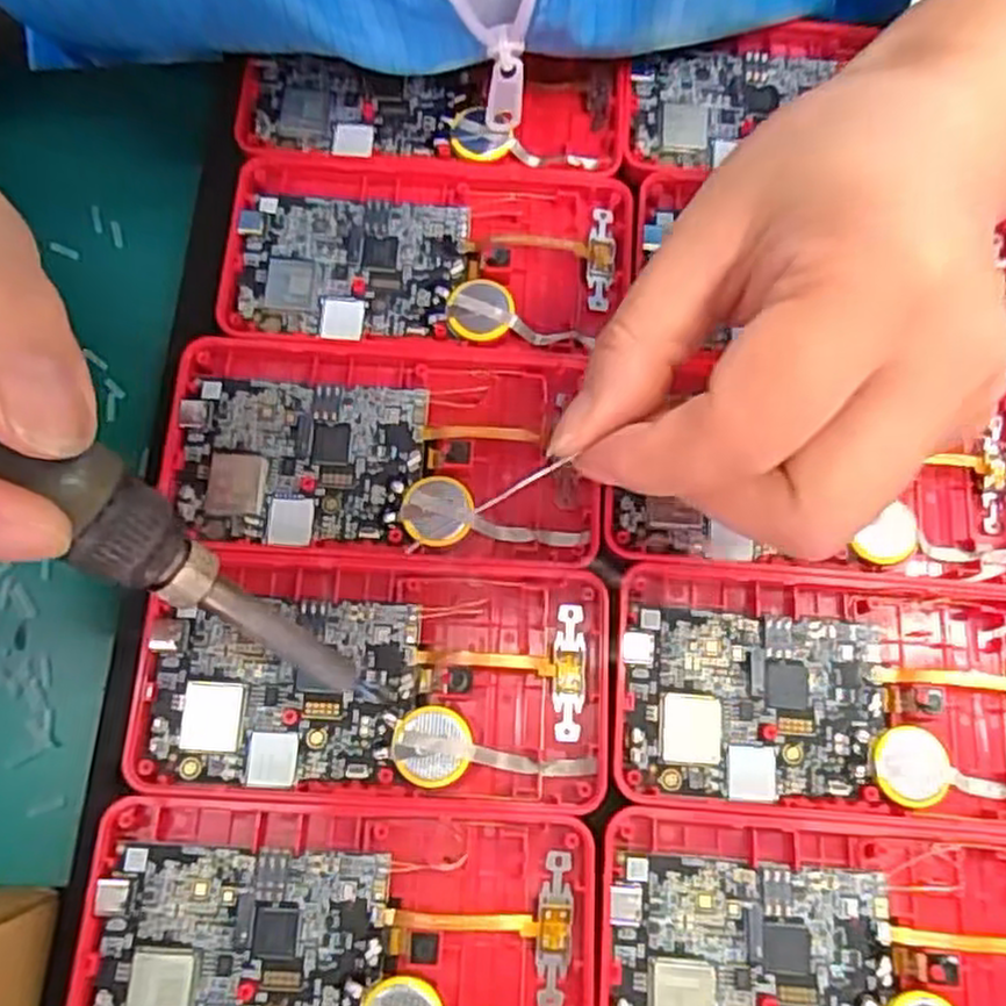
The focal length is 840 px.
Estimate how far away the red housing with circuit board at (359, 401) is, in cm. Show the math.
Edges: (160, 456), (599, 490)
Actual size ~ 12.4 cm
Apparent size = sqrt((599 - 160)**2 + (490 - 456)**2) = 440 px
Distance = focal length * actual size / apparent size = 840 * 12.4 / 440 = 23.7 cm
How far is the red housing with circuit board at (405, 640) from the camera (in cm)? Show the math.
Edges: (138, 664), (608, 692)
Actual size ~ 12.2 cm
Apparent size = sqrt((608 - 138)**2 + (692 - 664)**2) = 471 px
Distance = focal length * actual size / apparent size = 840 * 12.2 / 471 = 21.8 cm
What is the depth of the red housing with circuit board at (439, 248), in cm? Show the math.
Edges: (226, 243), (631, 261)
Actual size ~ 12.4 cm
Apparent size = sqrt((631 - 226)**2 + (261 - 243)**2) = 405 px
Distance = focal length * actual size / apparent size = 840 * 12.4 / 405 = 25.7 cm
